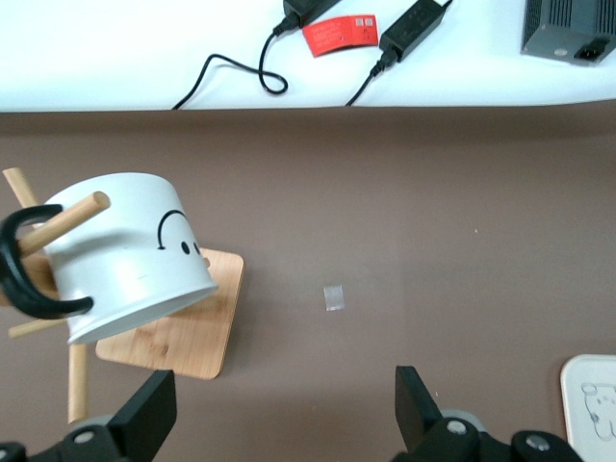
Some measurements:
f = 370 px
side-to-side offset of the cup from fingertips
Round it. 4 inches left.
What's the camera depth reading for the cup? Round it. 8 inches.
